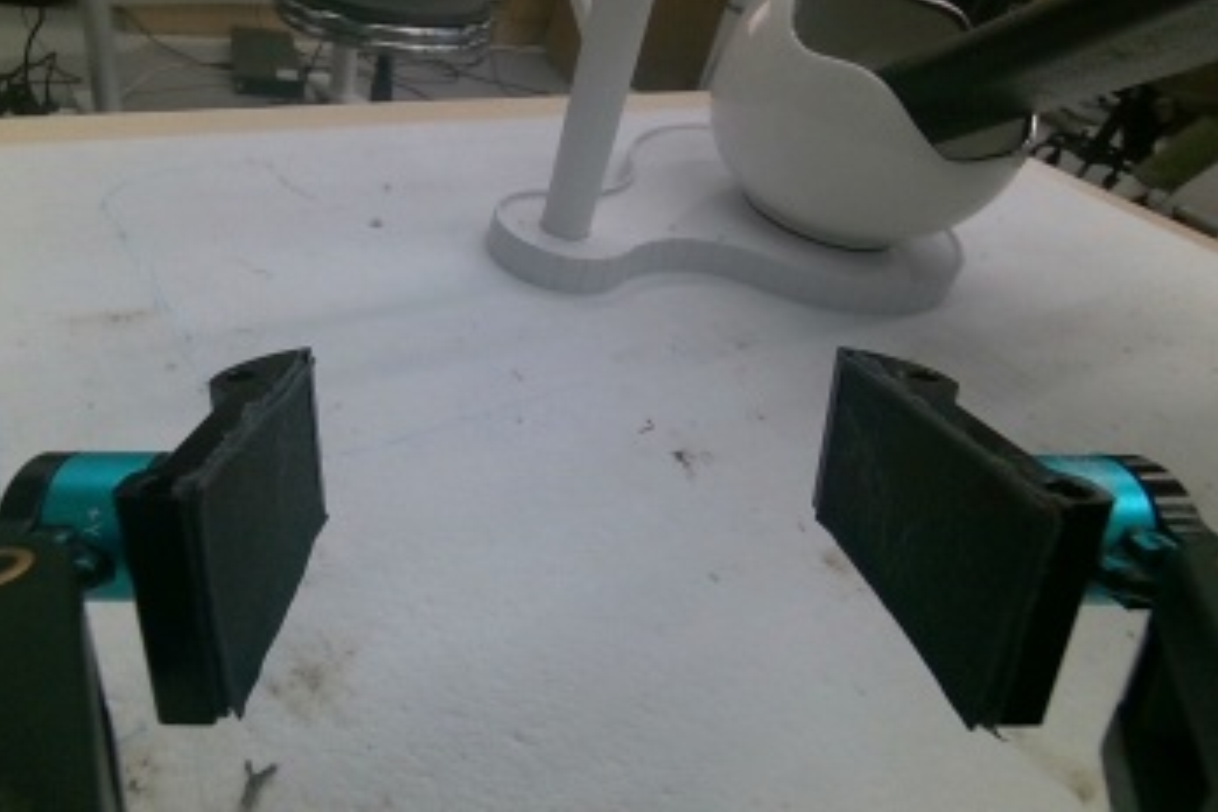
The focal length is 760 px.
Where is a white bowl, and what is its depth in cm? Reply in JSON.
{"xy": [841, 173], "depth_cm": 30.1}
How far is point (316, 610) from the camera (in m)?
0.169
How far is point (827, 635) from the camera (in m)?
0.191
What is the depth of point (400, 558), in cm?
18.4
